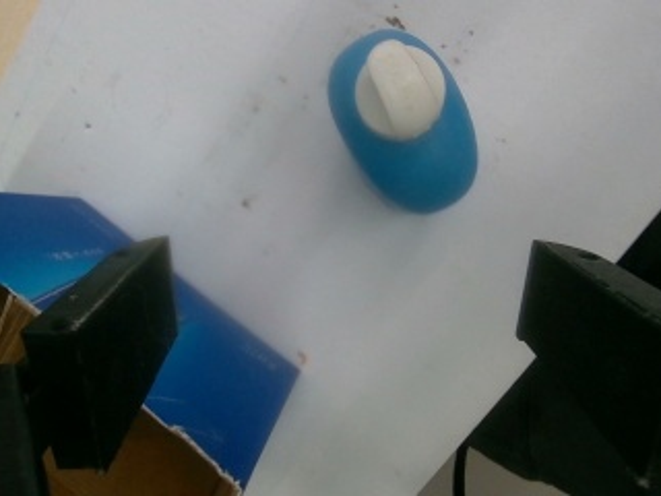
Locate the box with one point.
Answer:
(27, 244)

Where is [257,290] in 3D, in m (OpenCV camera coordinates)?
(-0.062, 0.036, 0.373)

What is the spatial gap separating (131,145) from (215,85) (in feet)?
0.29

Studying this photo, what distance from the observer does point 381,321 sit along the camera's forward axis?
0.37 meters

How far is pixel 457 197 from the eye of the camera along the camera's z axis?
0.679 feet

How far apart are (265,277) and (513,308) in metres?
0.20

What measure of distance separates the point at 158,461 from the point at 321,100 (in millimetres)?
311

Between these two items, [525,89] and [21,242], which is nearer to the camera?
[21,242]

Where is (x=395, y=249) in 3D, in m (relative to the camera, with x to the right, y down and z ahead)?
(0.051, 0.001, 0.359)

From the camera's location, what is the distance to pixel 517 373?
0.36 meters

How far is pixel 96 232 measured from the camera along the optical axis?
340mm

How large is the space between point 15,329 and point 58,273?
39mm

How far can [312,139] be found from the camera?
0.36 meters

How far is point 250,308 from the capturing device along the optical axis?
0.38 metres

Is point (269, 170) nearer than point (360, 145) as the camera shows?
No

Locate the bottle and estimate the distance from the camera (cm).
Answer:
(403, 118), 16.2 cm

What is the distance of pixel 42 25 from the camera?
368 millimetres

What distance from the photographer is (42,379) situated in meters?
0.07
